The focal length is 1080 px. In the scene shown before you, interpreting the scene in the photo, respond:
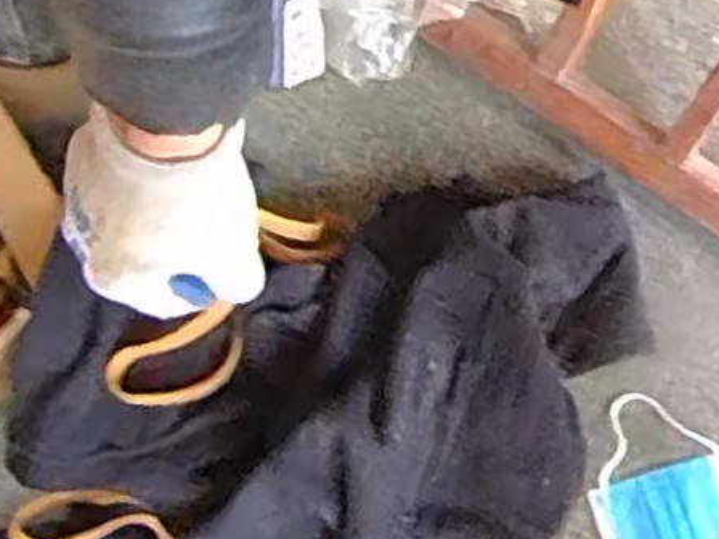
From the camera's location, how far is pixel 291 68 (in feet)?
1.55

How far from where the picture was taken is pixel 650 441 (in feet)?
2.02

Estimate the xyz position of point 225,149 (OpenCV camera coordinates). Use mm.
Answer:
(-56, -50, 466)

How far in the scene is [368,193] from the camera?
2.271 ft

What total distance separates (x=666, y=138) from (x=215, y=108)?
1.032 ft

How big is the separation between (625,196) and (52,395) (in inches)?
13.52

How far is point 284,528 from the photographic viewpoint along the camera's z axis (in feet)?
1.80

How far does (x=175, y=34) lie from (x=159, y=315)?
17.3 cm

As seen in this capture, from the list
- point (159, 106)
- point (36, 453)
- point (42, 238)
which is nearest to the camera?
point (159, 106)

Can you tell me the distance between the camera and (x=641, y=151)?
0.65m

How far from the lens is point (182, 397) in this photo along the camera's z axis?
57.3 centimetres

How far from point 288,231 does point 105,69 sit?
0.22 metres

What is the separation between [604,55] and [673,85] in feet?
0.17

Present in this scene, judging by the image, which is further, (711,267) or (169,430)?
(711,267)

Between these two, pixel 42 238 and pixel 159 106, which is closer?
pixel 159 106

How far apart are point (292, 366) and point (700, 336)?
0.24m

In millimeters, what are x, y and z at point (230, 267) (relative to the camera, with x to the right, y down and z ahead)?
(-61, -1, 523)

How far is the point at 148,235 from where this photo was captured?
48.9 cm

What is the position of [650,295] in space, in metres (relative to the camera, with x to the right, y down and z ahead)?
(0.177, 0.016, 0.643)

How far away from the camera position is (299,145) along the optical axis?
69.4cm

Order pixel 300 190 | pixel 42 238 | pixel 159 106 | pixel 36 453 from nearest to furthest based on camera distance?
pixel 159 106
pixel 36 453
pixel 42 238
pixel 300 190

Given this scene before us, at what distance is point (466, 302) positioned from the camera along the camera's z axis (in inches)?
22.52

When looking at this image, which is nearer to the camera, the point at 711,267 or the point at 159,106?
the point at 159,106
